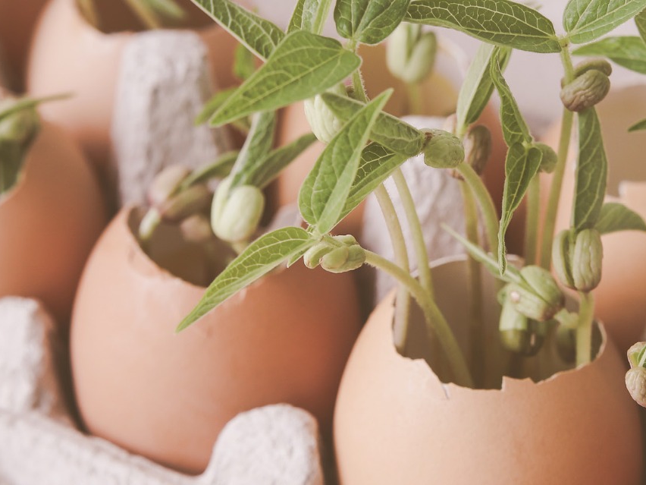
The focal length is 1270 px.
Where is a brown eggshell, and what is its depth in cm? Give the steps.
Position in the image: (201, 357)
Edge pixels: (73, 357), (355, 340)
Apparent size = sqrt((355 - 73)^2 + (357 - 340)^2) = 283 px
Physical size ≈ 4.5 cm
Distance = focal length * physical size / apparent size = 1270 * 4.5 / 283 = 20.2 cm
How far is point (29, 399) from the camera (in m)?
0.216
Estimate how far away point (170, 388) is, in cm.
19.8
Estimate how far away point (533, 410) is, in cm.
16.9
